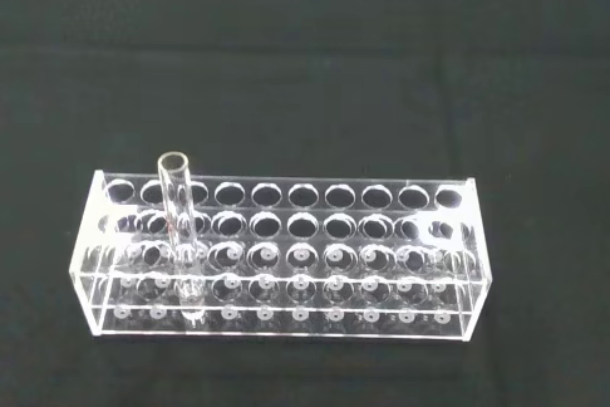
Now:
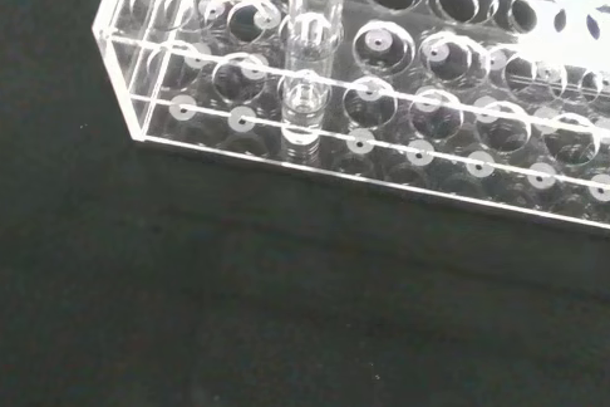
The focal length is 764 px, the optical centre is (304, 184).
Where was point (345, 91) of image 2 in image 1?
[213, 282]
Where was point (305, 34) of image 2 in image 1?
[182, 256]
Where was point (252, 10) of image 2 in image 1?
[155, 248]
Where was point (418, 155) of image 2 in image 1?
[263, 312]
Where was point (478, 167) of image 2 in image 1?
[300, 313]
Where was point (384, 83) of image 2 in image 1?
[231, 274]
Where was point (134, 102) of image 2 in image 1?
[93, 310]
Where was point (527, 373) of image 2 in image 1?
out of view
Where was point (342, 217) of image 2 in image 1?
[224, 358]
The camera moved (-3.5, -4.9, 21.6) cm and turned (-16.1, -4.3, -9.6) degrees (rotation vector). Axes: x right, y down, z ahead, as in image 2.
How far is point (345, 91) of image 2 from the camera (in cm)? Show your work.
Match in image 1: (213, 282)
Lens distortion: small
Without the rotation = (213, 282) rotated by (16.1, 4.3, 9.6) degrees = (274, 55)
Disparity in x = 274 - 345 = -71 px
Pixels from centre = 274 - 304 = -30 px
Depth = (focal length · move right - pixels from centre · move ahead) / disparity = (764 · (-3.5) - (-30) · 21.6) / (-71) = (-2674 - (-648)) / (-71) = -2026 / (-71) = 28.5 cm
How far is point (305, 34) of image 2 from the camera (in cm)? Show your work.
Match in image 1: (182, 256)
Lens distortion: small
Without the rotation = (182, 256) rotated by (16.1, 4.3, 9.6) degrees = (247, 24)
Disparity in x = 247 - 305 = -58 px
Pixels from centre = 247 - 304 = -57 px
Depth = (focal length · move right - pixels from centre · move ahead) / disparity = (764 · (-3.5) - (-57) · 21.6) / (-58) = (-2674 - (-1231.2)) / (-58) = -1442.8 / (-58) = 24.9 cm
